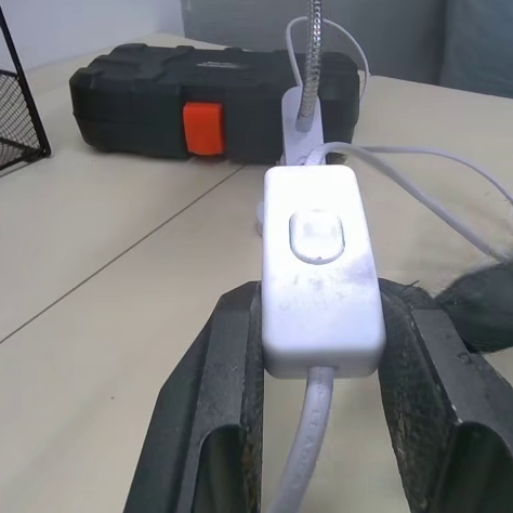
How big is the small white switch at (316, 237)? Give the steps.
True size: about 1.1 cm
Edges: (290, 239), (343, 235)
Apparent size = sqrt((343 - 290)^2 + (239 - 235)^2) = 53 px
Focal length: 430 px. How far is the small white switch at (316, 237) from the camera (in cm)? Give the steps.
Depth = focal length * true size / apparent size = 430 * 1.1 / 53 = 8.9 cm
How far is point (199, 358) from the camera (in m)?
0.068
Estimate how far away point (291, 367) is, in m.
0.083
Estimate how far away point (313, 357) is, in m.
0.080
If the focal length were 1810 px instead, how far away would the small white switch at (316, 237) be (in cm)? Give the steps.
Depth = focal length * true size / apparent size = 1810 * 1.1 / 53 = 37.6 cm
